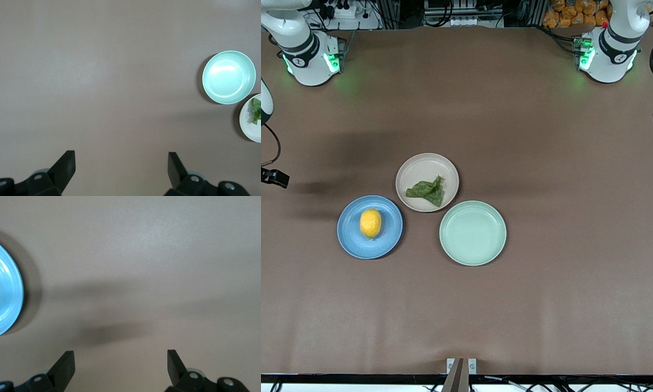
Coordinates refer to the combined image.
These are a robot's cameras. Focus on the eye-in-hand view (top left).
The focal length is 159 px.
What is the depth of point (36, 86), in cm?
62.5
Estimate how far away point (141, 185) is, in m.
0.667
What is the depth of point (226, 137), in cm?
63.7
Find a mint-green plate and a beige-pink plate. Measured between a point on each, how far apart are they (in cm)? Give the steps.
Mint-green plate: pixel (229, 77), depth: about 60.1 cm
Beige-pink plate: pixel (247, 126), depth: about 61.3 cm
Offset in the image plane: about 20.7 cm
Depth offset = 61.3 - 60.1 = 1.2 cm
Straight-line distance = sqrt(offset in the image plane^2 + depth offset^2) = sqrt(20.7^2 + 1.2^2) = 20.7 cm
